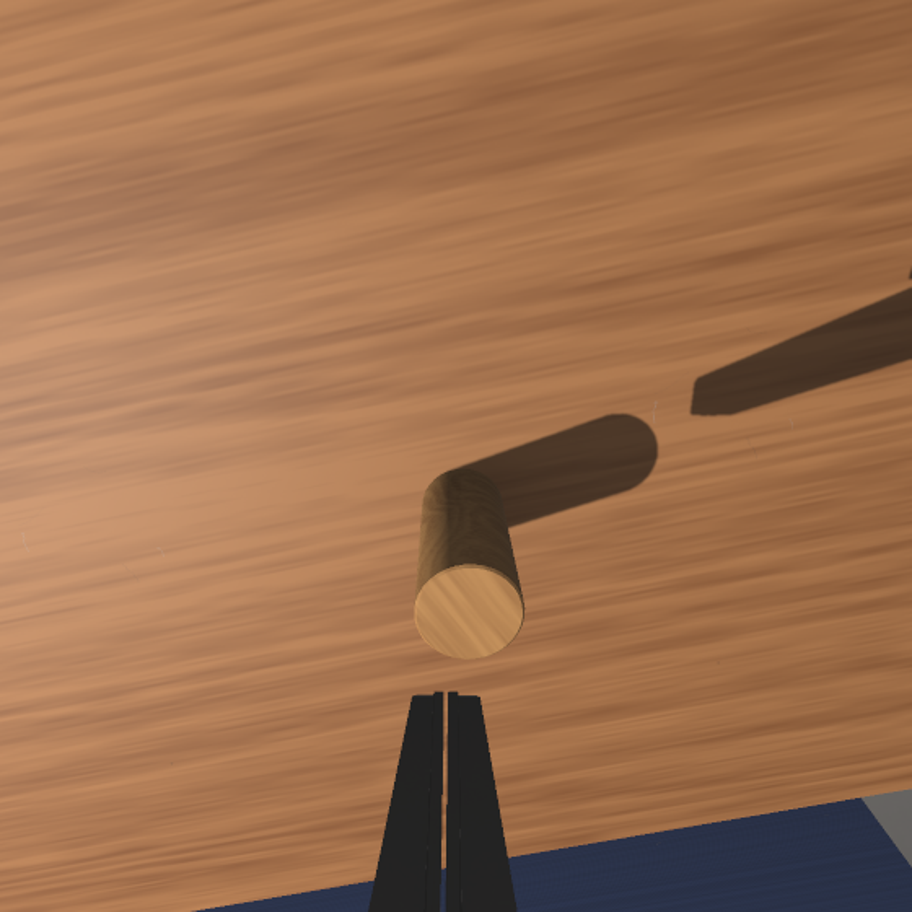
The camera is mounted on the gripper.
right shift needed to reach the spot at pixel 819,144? yes
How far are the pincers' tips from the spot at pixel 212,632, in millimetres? Close to 153 mm.
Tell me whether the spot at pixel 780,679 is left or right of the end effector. Easy: right.
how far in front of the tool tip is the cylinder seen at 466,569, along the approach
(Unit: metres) Around 0.04 m forward.
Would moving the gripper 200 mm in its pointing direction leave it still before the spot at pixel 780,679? no
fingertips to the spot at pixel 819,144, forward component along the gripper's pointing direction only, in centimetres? Roughly 11 cm.
